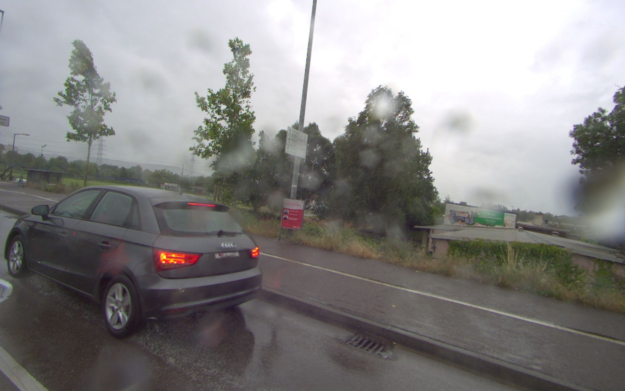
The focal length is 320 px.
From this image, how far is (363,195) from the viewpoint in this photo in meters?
34.7

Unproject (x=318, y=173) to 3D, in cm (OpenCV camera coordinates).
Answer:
(58, -380, 4154)

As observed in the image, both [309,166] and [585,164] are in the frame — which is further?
[309,166]

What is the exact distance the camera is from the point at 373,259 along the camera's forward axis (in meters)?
8.53

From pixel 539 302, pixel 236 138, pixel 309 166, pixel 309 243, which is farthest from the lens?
pixel 309 166

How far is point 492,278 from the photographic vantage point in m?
7.31

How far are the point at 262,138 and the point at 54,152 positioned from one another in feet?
93.3

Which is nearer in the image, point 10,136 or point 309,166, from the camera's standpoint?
point 10,136

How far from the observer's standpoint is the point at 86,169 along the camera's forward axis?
62.1ft

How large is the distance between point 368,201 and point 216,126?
25767mm

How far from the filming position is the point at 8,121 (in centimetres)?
2072

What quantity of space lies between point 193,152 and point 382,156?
2586cm

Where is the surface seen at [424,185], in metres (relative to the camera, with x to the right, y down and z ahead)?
(18.09, -2.88, 52.49)

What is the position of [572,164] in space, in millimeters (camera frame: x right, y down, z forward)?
(22261, -3324, 27632)

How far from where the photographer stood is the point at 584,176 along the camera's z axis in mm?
27529

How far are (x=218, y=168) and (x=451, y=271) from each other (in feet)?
136

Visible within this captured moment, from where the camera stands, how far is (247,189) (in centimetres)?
4390

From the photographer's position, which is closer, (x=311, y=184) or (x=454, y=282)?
(x=454, y=282)

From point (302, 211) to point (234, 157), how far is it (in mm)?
4779

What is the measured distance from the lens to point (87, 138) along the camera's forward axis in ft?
61.1

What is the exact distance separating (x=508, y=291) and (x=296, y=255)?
183 inches

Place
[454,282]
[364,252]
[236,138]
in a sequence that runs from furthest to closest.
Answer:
[236,138]
[364,252]
[454,282]

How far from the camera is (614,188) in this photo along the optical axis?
2441cm
